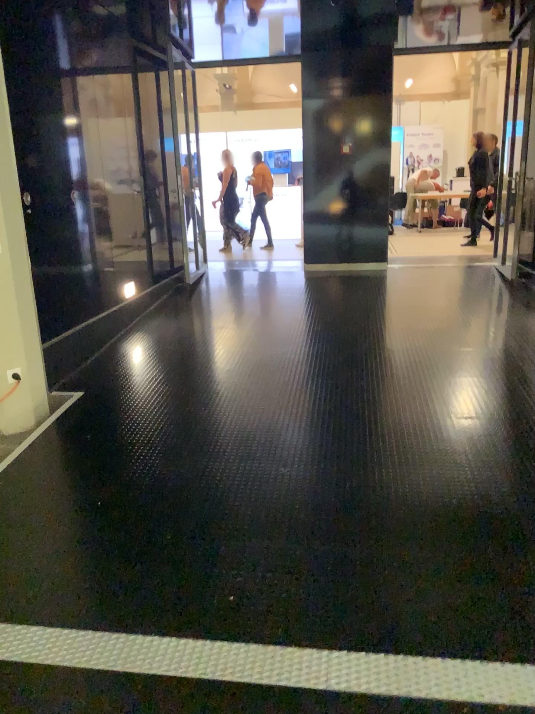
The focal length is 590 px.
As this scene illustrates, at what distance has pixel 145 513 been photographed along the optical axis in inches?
107

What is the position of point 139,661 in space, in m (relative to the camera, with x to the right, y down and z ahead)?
(-0.42, 1.00, 1.94)

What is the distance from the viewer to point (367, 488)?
2.86 meters

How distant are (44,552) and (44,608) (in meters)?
0.34

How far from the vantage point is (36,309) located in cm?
473

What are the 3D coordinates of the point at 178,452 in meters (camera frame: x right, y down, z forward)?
(-0.50, 0.53, 3.28)

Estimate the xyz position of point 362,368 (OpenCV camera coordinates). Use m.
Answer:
(0.69, 0.10, 4.35)

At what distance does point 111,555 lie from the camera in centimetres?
245

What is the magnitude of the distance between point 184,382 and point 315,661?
2611 mm

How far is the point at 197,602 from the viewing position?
2.18 metres

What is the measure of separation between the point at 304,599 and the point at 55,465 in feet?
5.31

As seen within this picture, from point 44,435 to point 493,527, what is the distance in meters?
2.49

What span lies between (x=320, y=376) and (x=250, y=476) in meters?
1.41

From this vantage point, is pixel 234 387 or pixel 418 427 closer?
pixel 418 427

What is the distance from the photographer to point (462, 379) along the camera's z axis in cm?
410

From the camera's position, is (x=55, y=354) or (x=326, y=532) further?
(x=55, y=354)

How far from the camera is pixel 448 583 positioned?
7.31 ft

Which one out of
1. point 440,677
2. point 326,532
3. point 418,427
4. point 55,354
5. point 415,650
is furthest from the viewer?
point 55,354

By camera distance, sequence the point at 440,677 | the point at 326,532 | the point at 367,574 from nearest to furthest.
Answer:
the point at 440,677, the point at 367,574, the point at 326,532

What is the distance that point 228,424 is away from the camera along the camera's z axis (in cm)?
358

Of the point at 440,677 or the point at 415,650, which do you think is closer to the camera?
the point at 440,677

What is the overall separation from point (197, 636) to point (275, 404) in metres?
1.93

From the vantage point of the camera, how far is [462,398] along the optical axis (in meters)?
3.80
